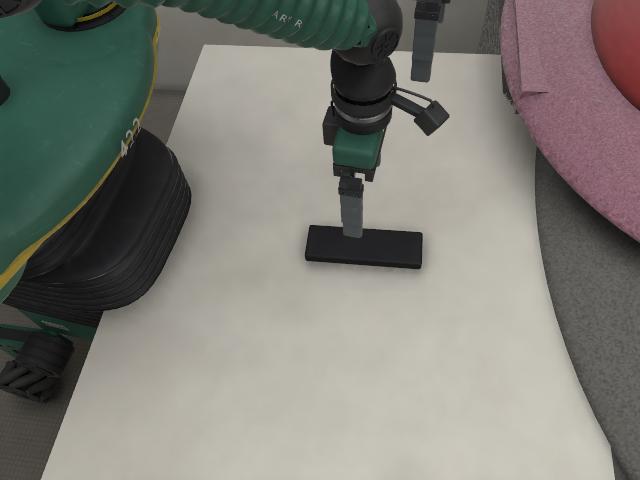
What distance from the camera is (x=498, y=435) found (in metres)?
0.69

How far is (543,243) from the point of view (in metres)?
0.83

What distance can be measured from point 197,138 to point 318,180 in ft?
0.82

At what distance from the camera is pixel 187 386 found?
29.84 inches

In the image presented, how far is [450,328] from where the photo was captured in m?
0.78

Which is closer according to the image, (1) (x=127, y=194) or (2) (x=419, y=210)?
(1) (x=127, y=194)

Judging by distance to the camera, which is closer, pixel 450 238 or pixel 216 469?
pixel 216 469

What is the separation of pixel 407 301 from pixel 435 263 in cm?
7.9

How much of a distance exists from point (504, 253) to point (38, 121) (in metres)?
0.67

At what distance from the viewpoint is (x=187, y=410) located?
740mm

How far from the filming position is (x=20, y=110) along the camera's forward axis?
0.65 m

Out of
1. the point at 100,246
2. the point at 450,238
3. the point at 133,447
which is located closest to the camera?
the point at 133,447

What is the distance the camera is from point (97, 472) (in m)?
0.71

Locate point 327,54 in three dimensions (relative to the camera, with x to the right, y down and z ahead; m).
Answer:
(0.015, -0.378, 1.102)

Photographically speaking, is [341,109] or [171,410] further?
[171,410]

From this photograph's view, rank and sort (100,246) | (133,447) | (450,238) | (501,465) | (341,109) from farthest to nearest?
(450,238) → (100,246) → (133,447) → (501,465) → (341,109)

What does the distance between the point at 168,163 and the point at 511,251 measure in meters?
0.55

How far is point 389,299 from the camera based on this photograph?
2.644 ft

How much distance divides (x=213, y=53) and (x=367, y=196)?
49.0 cm

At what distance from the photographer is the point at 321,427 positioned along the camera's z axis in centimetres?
71.6

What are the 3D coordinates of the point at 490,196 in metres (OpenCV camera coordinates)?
(0.281, -0.072, 0.890)

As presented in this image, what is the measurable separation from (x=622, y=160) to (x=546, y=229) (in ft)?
0.47

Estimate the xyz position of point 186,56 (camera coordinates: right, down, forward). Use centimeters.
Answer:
(-40.8, -56.0, 165.1)
